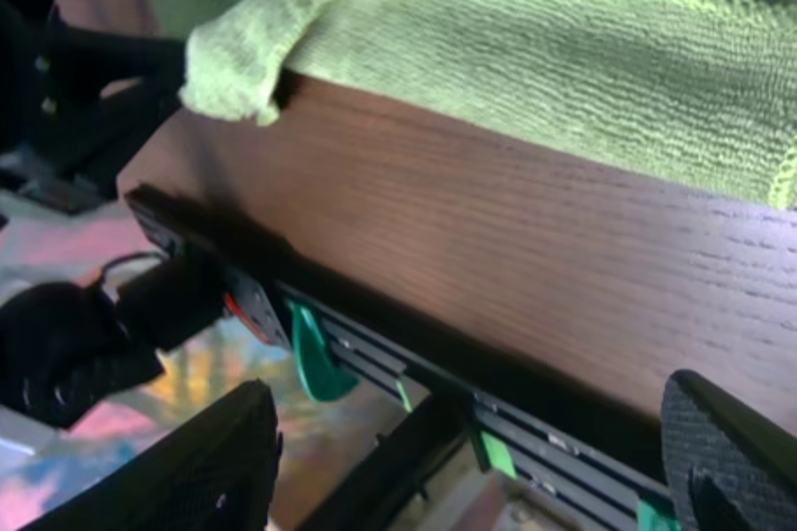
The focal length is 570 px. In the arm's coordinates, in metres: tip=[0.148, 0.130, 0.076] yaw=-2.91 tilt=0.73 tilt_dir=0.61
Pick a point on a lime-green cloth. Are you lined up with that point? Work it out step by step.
Lime-green cloth: pixel (597, 23)
Spot straight below the gripper: (686, 176)
Error right in the picture ≈ -0.029 m
Error up in the picture ≈ 0.036 m
Picture right, in the arm's axes = (cos(yaw), sin(yaw)) = (cos(-2.91), sin(-2.91)) = (-0.973, -0.230)
Picture up, in the arm's axes = (-sin(yaw), cos(yaw)) = (0.230, -0.973)
Move = error right × picture right + error up × picture up = -0.029 × (-0.973, -0.230) + 0.036 × (0.230, -0.973) = (0.036, -0.028) m
New position = tip + move = (0.148, 0.130) + (0.036, -0.028) = (0.184, 0.102) m
Distance to move = √(0.036² + (-0.028)²) = 0.046 m
Lined up (within 0.02 m)? 0.046 ≥ 0.02, so no
